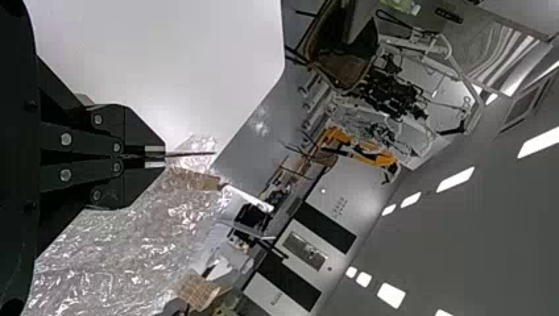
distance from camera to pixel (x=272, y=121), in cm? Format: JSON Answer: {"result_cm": 340.2}
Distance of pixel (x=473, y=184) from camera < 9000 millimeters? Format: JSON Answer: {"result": true}
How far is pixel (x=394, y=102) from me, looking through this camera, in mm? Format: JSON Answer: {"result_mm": 2927}
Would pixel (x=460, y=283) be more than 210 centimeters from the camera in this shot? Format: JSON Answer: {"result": true}
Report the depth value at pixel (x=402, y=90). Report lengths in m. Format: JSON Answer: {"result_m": 2.720}
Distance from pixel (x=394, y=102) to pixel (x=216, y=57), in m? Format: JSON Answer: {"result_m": 2.802}
